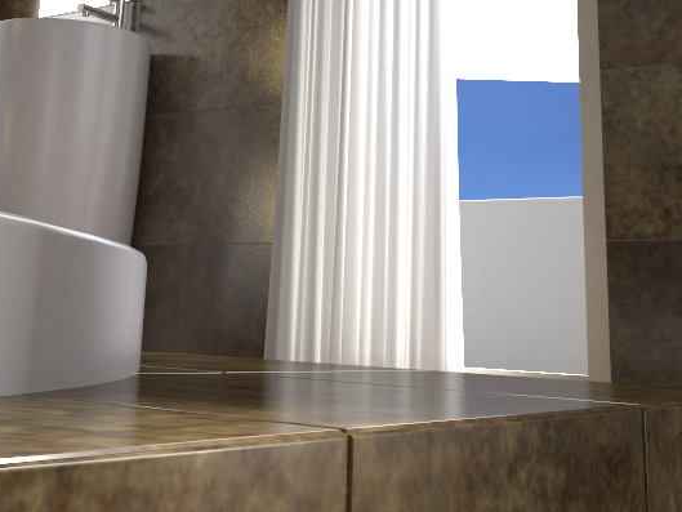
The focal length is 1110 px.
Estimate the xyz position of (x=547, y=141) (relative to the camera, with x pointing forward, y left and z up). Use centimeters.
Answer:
(1713, -313, 174)

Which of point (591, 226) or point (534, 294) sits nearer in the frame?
point (591, 226)

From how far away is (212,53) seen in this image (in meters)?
3.00

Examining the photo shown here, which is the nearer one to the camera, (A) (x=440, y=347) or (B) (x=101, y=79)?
(A) (x=440, y=347)

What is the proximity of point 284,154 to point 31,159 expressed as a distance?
2.08ft

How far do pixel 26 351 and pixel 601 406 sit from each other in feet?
1.11

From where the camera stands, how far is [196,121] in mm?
3015

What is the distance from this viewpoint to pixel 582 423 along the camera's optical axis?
0.66 metres

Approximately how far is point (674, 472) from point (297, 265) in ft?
6.60

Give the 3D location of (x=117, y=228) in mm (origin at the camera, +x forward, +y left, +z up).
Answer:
(2926, 580, 69)

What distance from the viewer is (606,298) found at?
97.1 inches

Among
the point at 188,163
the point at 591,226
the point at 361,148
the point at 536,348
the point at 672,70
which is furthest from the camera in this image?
the point at 536,348

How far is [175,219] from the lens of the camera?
9.93 ft

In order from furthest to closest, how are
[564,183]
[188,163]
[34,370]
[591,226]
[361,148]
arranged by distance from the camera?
[564,183], [188,163], [361,148], [591,226], [34,370]

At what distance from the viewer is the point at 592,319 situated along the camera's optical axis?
2.48 meters

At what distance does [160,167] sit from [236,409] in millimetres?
2590

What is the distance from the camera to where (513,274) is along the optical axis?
5.30 meters

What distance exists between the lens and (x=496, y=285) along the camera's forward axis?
17.5 ft

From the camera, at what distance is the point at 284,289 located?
108 inches

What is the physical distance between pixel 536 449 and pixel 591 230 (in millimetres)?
1940

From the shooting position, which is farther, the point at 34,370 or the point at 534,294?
the point at 534,294

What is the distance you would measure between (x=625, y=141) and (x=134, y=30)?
151 cm

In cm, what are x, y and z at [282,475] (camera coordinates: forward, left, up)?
(43, 2, -8)
